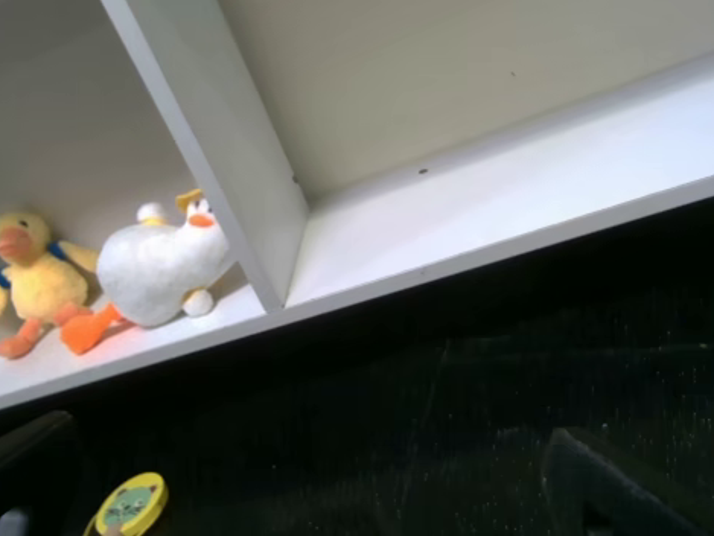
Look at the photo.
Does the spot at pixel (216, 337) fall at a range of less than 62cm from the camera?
Yep.
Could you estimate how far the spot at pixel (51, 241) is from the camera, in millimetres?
458mm.
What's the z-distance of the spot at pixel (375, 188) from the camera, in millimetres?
457mm.
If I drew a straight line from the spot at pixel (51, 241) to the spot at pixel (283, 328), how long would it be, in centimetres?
24.0cm.
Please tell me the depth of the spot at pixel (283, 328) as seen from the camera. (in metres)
0.472m.
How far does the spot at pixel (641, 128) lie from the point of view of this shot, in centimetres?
36.4cm.
